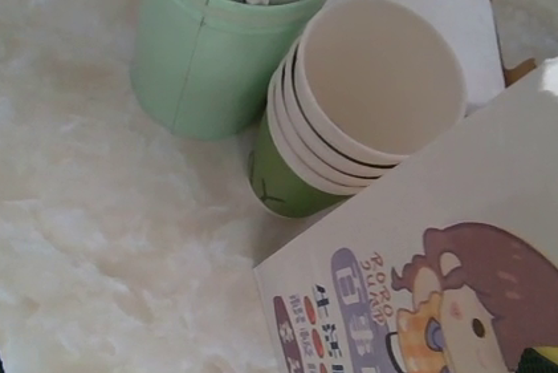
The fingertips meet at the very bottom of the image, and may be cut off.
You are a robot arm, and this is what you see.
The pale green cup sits 213mm from the gripper's fingertips.
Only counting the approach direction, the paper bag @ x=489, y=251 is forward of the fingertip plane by 49mm.
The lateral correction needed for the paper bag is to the right.
